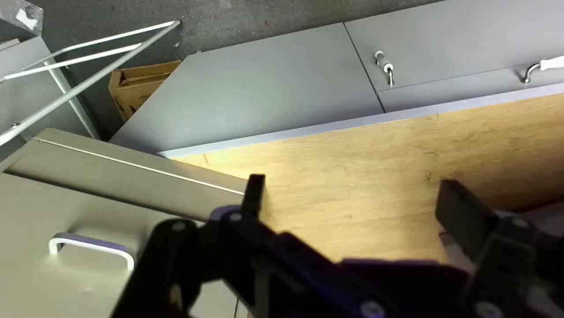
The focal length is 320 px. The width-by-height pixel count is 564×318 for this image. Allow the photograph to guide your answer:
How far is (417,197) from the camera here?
0.575m

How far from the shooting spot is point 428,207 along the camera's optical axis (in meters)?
0.588

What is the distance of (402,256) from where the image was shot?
657 mm

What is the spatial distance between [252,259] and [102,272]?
34.5cm

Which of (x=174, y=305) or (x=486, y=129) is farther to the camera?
(x=486, y=129)

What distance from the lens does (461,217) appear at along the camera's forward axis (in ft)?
0.453

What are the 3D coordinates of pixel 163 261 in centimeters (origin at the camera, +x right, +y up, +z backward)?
(-3.6, -3.0, -9.7)

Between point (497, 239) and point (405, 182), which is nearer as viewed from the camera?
point (497, 239)

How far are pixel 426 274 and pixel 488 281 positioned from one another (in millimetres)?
17

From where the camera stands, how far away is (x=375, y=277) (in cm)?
9.3

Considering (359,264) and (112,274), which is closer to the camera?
(359,264)

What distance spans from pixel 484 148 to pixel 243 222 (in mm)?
525

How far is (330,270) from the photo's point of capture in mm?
87

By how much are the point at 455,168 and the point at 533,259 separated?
0.500 m

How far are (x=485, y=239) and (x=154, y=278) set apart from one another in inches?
4.63

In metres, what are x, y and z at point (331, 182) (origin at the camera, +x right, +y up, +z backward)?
(0.082, -0.038, -0.560)

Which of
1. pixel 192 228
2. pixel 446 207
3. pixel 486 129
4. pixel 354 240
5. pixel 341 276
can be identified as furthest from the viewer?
pixel 354 240

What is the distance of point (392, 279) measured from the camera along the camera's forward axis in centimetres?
9.2

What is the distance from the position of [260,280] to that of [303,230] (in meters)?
0.543

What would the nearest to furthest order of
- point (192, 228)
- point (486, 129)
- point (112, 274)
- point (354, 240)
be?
1. point (192, 228)
2. point (112, 274)
3. point (486, 129)
4. point (354, 240)

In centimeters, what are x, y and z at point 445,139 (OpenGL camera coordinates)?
(25.5, 3.3, -51.1)

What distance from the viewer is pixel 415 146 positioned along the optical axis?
0.519 metres

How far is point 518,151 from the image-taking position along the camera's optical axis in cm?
52.2
